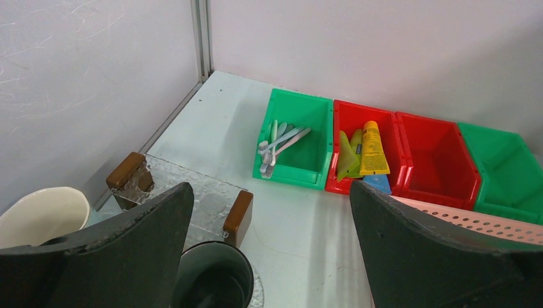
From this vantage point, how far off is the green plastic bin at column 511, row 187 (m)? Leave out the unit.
0.506

